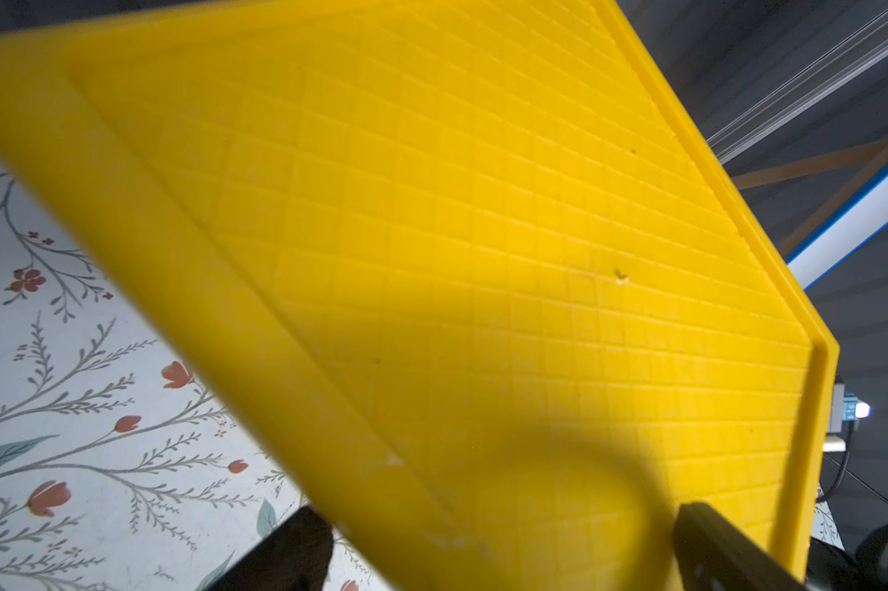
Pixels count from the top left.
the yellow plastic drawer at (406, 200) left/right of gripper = left
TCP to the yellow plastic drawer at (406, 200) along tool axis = 24 mm
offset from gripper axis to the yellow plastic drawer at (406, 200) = left by 21 mm, then up by 72 mm
